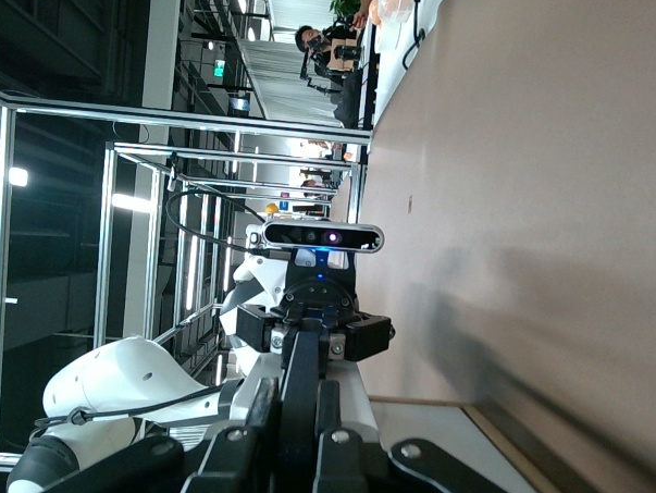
(1) Point (353, 481) vs point (7, 164): is the first one farther from the camera?
Solution: no
(2) So how far away from us is the bar at (301, 365) in this picture? I need it in cm. Leave out the unit.
Solution: 17.2
(3) Checking: how far is point (9, 165) from my camera right now? I need it in cm. Leave out the unit.
Solution: 129.0
(4) What is the distance between the camera and point (569, 185)? I need it in cm. Leave out the unit.
Solution: 26.5
(5) What's the distance between the bar at (301, 365) and point (9, 165)? I need it in cm. Leave out the unit.
Solution: 151.1
(6) Between point (491, 113) and point (424, 316), which is nearer the lens?
Solution: point (491, 113)
(7) Based on this photo, what's the distance between point (491, 113) and point (650, 452)? I need it in cm. Leave out the unit.
Solution: 30.8
